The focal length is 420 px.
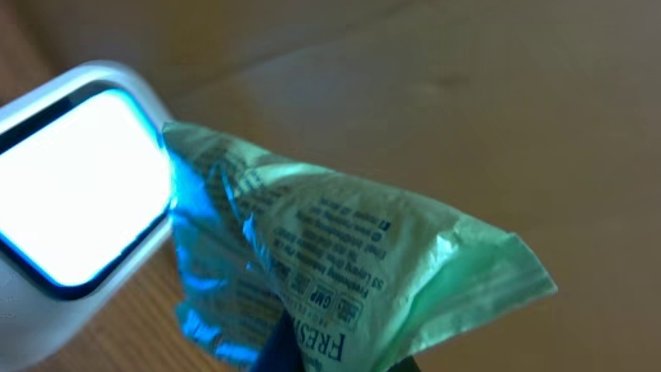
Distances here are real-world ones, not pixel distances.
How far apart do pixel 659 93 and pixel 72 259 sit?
28.5 centimetres

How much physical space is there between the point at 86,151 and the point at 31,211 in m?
0.033

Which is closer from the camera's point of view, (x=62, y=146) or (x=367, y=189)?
(x=367, y=189)

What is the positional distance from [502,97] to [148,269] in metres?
0.254

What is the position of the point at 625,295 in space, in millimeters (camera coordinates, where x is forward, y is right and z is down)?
(255, 184, 68)

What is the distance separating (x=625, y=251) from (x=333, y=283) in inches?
9.49

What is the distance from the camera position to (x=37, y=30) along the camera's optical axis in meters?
0.263

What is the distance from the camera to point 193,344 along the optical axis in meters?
0.312

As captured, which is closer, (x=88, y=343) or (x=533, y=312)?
(x=88, y=343)

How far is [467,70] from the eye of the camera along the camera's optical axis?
0.725 ft

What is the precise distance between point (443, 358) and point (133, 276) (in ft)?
0.754

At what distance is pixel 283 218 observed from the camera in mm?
88

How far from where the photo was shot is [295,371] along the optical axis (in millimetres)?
65

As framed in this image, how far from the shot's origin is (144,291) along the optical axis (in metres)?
0.287

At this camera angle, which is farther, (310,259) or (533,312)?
(533,312)

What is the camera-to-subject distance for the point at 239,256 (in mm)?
103

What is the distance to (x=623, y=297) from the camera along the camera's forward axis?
10.10 inches

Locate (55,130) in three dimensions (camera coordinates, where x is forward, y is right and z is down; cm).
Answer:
(17.7, -11.6, -2.3)

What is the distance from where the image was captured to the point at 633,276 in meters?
0.248

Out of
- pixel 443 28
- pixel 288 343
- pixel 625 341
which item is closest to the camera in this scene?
pixel 288 343

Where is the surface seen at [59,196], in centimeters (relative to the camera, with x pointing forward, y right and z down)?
(17.8, -11.4, 0.4)

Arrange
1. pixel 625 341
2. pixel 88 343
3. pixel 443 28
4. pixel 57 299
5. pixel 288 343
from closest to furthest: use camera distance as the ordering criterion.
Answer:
1. pixel 288 343
2. pixel 57 299
3. pixel 443 28
4. pixel 88 343
5. pixel 625 341

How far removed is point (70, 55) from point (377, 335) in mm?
295
